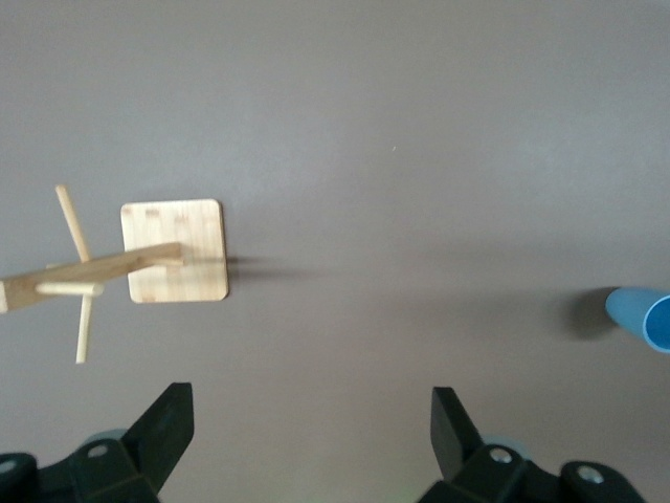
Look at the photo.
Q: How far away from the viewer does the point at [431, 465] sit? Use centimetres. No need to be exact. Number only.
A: 68
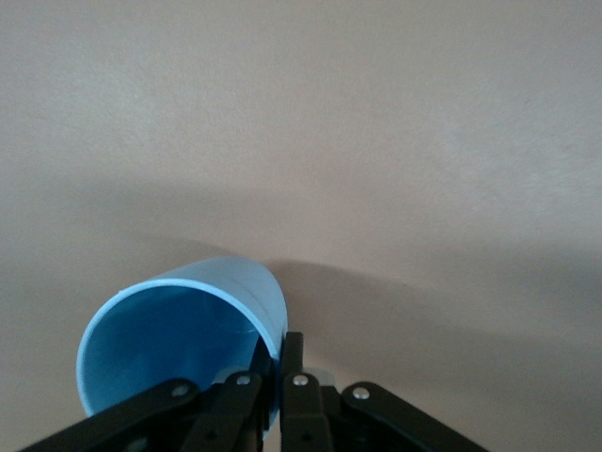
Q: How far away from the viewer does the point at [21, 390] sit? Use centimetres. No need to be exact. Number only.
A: 31
